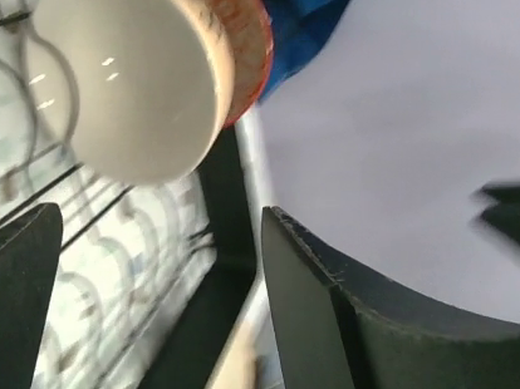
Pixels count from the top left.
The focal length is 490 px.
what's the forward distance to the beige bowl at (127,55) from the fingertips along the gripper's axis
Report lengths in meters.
0.104 m
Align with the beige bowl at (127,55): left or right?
left
